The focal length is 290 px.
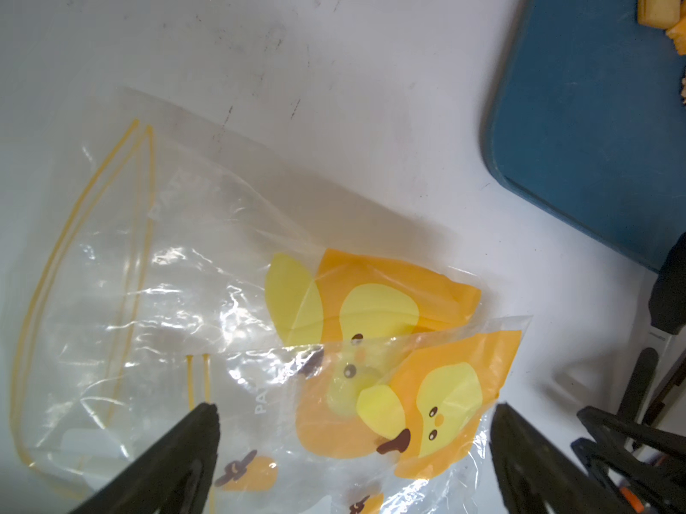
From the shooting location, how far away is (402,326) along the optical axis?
0.153 meters

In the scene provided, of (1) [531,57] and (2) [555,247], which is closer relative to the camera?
(1) [531,57]

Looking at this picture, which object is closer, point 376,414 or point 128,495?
point 128,495

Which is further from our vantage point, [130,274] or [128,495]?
[130,274]

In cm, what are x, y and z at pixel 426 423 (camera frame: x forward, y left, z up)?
(17.7, -5.3, -9.8)

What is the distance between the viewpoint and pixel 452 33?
17.3 cm

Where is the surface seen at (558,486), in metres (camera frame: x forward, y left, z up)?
(0.062, -0.048, -0.048)

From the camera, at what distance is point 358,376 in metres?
0.156

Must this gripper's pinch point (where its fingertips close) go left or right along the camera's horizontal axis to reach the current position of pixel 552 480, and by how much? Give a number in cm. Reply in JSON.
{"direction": "right", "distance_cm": 4.4}

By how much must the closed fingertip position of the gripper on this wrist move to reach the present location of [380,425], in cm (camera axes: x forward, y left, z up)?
(7.2, -1.8, -4.3)

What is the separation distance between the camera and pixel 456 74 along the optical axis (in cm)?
17.8

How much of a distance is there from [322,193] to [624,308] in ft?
0.976

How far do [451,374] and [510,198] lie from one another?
0.124 m

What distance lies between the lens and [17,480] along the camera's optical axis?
15.4cm

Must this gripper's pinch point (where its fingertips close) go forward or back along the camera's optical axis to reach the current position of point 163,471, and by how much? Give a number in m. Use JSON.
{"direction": "back", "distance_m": 0.024}

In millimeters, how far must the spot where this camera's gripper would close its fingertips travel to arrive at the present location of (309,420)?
80

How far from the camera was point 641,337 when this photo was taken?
10.56 inches

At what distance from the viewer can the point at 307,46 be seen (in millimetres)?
155

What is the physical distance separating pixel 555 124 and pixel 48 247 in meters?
0.308

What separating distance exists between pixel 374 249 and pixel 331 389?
3.17 inches

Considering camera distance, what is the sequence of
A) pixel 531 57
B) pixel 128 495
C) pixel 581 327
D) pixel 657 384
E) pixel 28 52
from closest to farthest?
pixel 128 495
pixel 28 52
pixel 531 57
pixel 581 327
pixel 657 384

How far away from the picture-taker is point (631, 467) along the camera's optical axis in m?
0.193

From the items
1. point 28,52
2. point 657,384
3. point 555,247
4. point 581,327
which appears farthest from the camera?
point 657,384

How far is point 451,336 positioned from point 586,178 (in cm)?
16.9

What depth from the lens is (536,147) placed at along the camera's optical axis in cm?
19.8

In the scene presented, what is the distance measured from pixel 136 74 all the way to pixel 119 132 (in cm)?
2.7

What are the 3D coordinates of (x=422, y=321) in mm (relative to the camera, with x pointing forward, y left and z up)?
(155, -44, -33)
